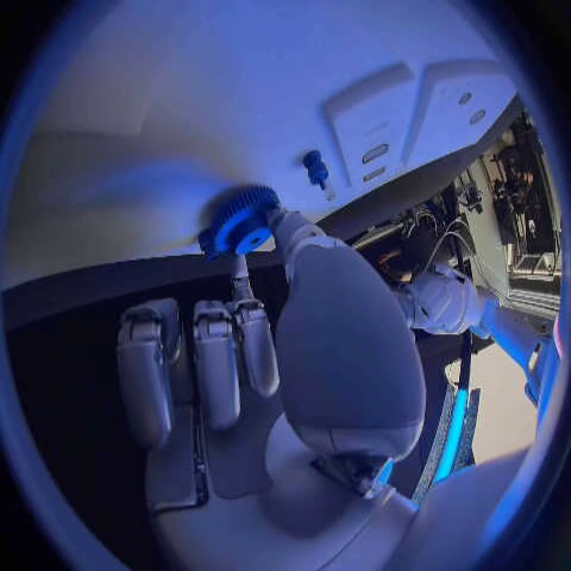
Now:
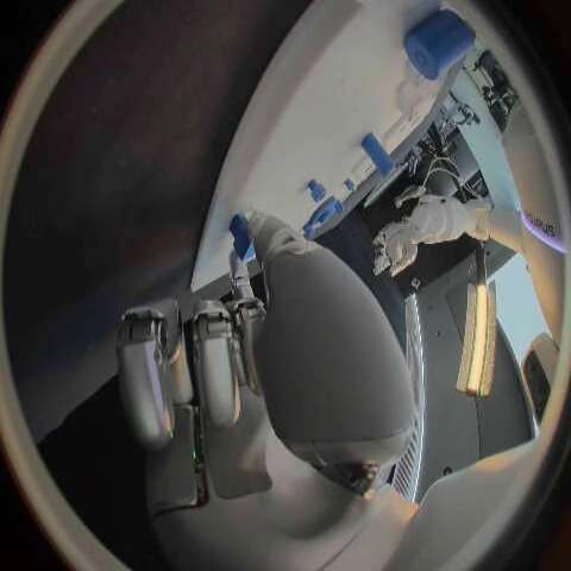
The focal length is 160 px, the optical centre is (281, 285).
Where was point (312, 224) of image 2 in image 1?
[212, 236]
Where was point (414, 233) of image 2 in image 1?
[414, 318]
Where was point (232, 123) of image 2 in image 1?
out of view
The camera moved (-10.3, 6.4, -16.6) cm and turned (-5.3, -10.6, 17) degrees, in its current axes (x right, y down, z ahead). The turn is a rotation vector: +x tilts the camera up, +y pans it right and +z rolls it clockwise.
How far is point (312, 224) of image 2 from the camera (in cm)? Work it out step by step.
In image 1: (212, 236)
Lens distortion: too large to triangulate
Estimated depth ≈ 29.7 cm
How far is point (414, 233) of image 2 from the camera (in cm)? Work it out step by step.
In image 1: (414, 318)
Lens distortion: too large to triangulate
Estimated depth ≈ 32.1 cm
